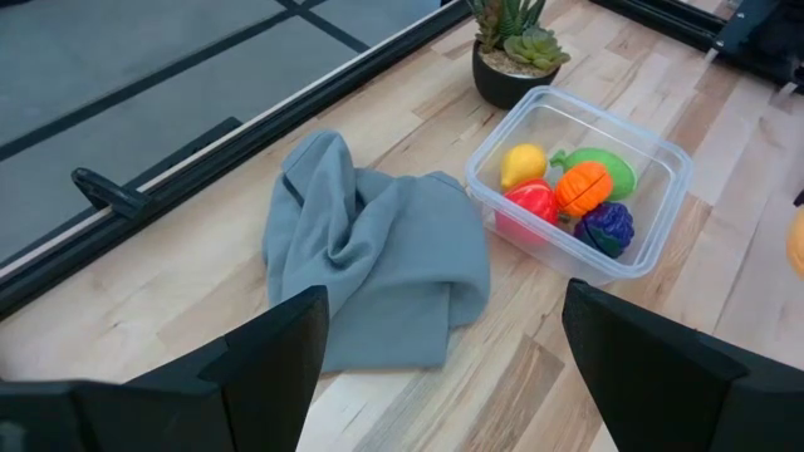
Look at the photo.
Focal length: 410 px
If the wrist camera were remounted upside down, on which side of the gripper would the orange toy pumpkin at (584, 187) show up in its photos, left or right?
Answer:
Left.
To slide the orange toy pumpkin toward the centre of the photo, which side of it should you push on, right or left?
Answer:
Right.
